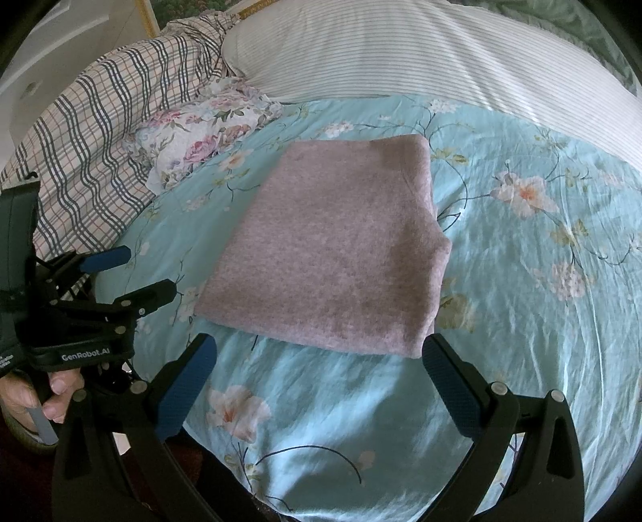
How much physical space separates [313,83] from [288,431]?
703 millimetres

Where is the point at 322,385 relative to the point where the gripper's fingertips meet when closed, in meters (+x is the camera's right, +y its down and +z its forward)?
(0.001, 0.055, 0.047)

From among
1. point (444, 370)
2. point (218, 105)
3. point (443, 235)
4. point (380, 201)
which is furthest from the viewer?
point (218, 105)

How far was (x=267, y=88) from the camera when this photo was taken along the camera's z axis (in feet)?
1.907

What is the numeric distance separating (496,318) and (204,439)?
10.99 inches

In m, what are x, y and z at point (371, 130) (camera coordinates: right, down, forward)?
(0.099, -0.258, 0.414)

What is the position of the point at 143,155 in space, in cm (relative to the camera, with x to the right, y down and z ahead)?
(-46.2, -29.0, 48.1)

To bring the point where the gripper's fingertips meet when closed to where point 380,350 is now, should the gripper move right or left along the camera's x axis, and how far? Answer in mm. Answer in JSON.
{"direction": "right", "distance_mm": 41}

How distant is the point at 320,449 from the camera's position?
0.483ft

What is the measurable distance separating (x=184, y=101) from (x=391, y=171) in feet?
2.185

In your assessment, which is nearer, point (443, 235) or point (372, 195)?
point (443, 235)

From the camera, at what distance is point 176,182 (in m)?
0.520

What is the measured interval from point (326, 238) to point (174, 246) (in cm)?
28.1

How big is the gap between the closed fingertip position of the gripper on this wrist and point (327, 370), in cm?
7.0

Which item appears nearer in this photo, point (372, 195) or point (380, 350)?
point (380, 350)

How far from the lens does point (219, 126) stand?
0.542 meters

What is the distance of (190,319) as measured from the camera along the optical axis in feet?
0.878

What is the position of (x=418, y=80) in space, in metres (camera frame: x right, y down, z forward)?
(0.226, -0.423, 0.412)

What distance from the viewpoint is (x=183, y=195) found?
18.19 inches

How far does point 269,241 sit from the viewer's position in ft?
0.774

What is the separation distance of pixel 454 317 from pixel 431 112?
17.10 inches

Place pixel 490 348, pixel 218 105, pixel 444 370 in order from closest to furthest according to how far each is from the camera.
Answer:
pixel 444 370, pixel 490 348, pixel 218 105

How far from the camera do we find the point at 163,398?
0.202ft

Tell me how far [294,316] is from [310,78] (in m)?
0.618

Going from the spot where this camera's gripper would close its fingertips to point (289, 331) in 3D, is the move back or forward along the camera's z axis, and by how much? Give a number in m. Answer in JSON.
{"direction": "forward", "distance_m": 0.056}

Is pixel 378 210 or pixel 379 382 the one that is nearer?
pixel 379 382

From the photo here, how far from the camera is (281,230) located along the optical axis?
0.791 feet
